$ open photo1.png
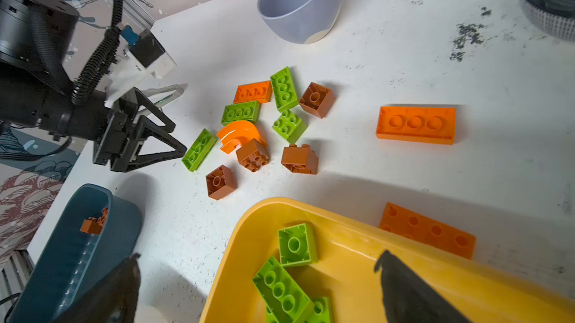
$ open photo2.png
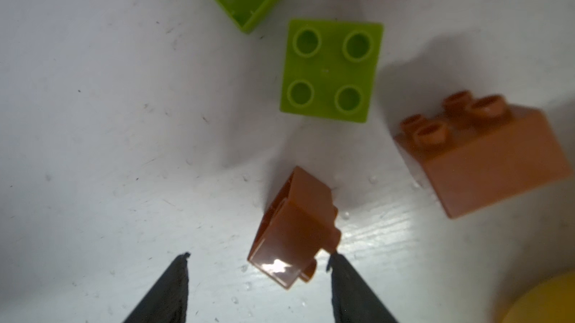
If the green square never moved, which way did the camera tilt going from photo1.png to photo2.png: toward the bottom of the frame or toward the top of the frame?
toward the bottom of the frame
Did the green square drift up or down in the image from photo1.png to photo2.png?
up
